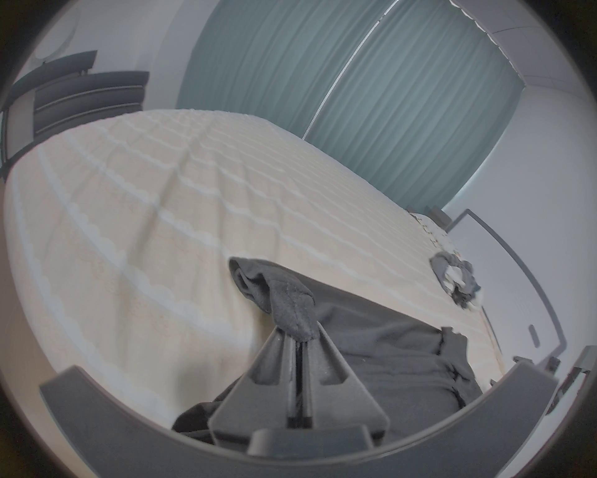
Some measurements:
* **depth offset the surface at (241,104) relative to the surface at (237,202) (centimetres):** 106.9
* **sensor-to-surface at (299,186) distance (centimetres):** 38.8
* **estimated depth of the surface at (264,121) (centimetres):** 97.5
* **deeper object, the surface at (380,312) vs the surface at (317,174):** surface at (317,174)
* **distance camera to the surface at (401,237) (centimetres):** 57.7
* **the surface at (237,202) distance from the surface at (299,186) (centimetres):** 20.0
